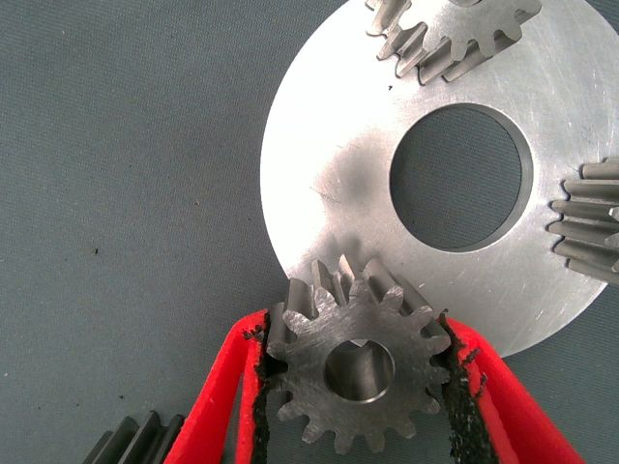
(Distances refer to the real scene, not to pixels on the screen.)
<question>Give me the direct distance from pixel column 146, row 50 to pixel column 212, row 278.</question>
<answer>81 millimeters.</answer>
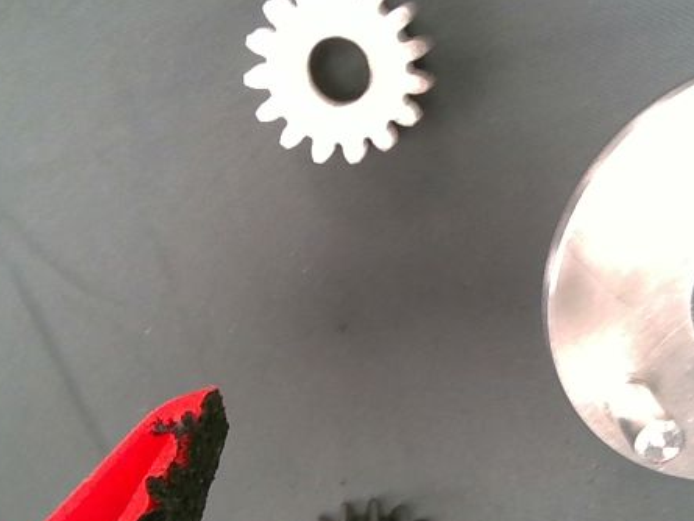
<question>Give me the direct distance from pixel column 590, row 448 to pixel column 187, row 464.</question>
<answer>161 millimeters.</answer>
